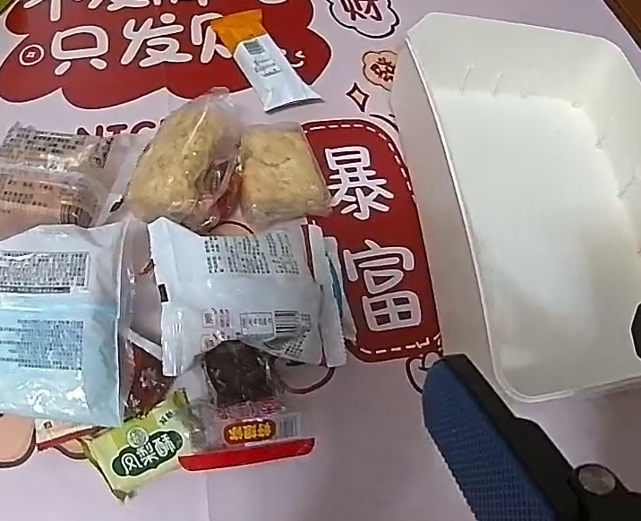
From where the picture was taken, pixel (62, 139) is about 0.365 metres away.
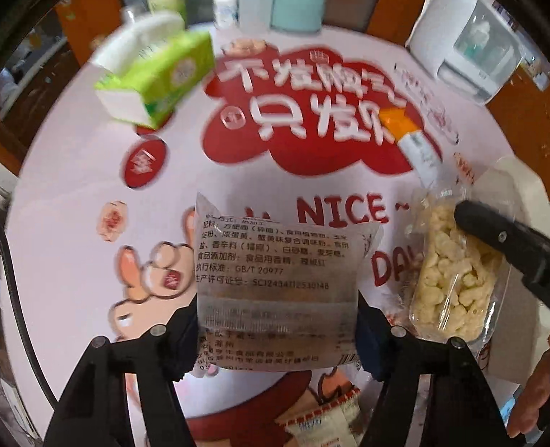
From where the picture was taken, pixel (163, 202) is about 0.183 metres away.
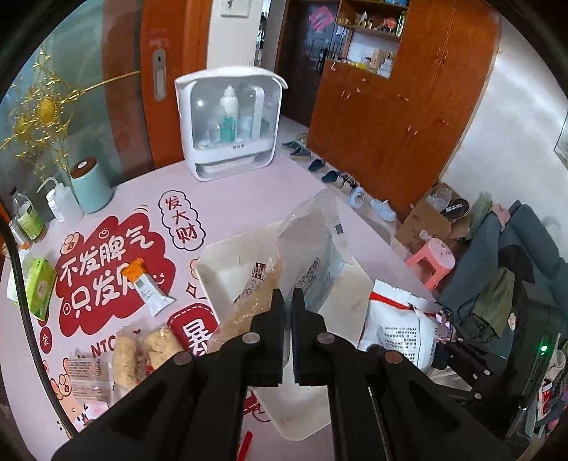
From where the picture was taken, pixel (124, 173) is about 0.575 metres away.
